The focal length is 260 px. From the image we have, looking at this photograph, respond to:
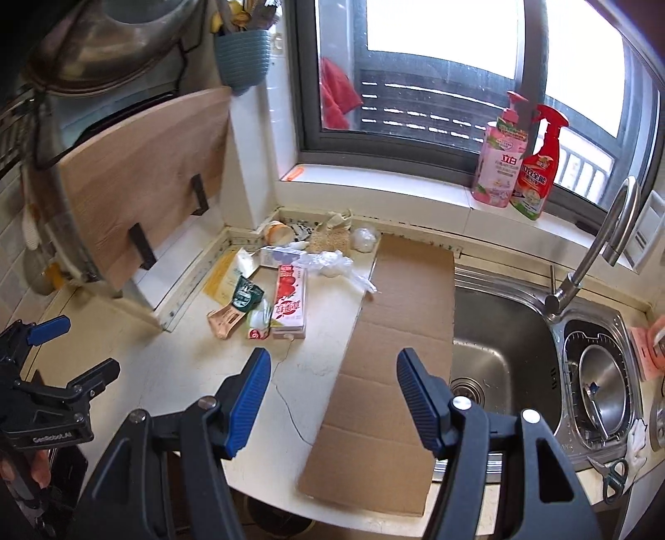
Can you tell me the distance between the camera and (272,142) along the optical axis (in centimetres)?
46.8

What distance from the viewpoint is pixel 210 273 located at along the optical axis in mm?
494

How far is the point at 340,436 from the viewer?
280 millimetres

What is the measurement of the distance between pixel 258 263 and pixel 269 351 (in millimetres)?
184

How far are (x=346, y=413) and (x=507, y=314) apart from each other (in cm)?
41.6

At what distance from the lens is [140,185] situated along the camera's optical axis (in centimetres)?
23.9

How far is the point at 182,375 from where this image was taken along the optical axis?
1.116 ft

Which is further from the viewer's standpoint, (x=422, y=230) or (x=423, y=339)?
(x=422, y=230)

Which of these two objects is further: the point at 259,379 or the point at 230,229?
the point at 230,229

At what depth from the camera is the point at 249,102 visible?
366 mm

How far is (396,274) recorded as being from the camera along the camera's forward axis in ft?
1.52

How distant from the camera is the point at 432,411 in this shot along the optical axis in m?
0.07

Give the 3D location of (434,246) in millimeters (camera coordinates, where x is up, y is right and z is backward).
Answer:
(84, 222, -520)

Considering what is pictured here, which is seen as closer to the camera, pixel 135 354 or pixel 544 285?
pixel 135 354

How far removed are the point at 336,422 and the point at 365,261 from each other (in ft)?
1.01

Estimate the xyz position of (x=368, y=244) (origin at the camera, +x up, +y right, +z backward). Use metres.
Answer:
(0.080, 0.069, -0.497)

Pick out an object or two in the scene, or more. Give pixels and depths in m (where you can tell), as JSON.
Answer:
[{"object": "pink carton", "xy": [289, 302], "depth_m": 0.390}, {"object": "white box", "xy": [279, 254], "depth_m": 0.462}, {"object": "wooden cutting board", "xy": [141, 183], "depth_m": 0.238}, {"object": "tap", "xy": [596, 248]}, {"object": "tan wrapper", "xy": [224, 321], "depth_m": 0.375}, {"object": "flattened cardboard sheet", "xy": [391, 353]}]

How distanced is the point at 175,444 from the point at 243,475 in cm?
27.7
